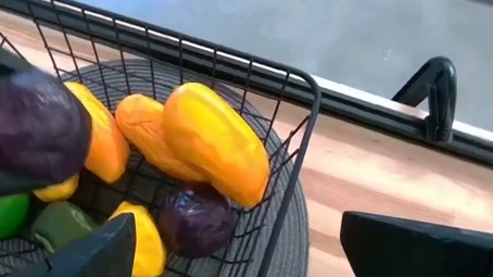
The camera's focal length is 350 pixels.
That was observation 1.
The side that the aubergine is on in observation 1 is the left.
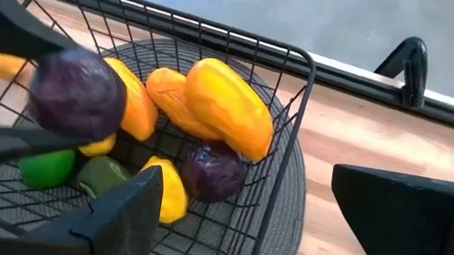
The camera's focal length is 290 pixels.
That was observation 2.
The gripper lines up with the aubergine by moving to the left.
